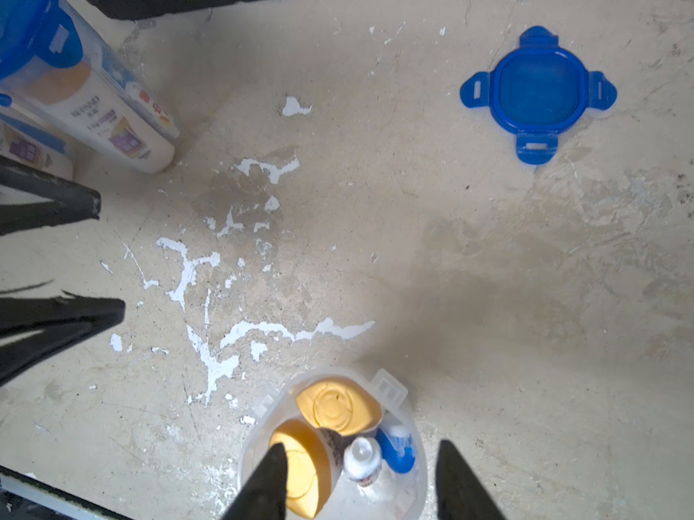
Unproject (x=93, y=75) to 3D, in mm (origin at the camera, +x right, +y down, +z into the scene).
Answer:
(-188, -128, 260)

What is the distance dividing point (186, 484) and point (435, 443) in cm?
21.4

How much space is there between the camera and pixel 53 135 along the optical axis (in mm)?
392

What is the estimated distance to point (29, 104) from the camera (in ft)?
0.816

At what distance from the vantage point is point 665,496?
0.227 m

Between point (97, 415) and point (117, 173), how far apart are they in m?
0.226

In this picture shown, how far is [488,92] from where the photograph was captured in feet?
1.015

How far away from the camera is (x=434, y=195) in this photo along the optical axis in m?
0.302

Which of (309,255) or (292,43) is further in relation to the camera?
(292,43)

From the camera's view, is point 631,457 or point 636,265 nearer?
point 631,457

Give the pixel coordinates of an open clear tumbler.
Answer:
(338, 468)

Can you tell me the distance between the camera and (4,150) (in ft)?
1.016

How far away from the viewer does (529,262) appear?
0.906ft

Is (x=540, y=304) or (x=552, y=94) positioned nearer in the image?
(x=540, y=304)

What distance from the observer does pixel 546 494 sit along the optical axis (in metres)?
0.239

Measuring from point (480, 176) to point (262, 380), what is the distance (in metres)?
0.257

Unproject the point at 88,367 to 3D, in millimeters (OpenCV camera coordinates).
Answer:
(-245, 95, 324)

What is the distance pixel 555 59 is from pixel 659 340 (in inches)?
9.46
